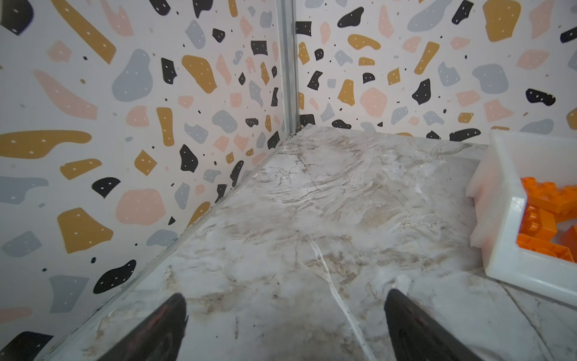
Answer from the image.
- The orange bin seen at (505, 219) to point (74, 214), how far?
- 41.8 cm.
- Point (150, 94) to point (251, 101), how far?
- 20.2 cm.
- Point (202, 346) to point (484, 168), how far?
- 35.6 cm.
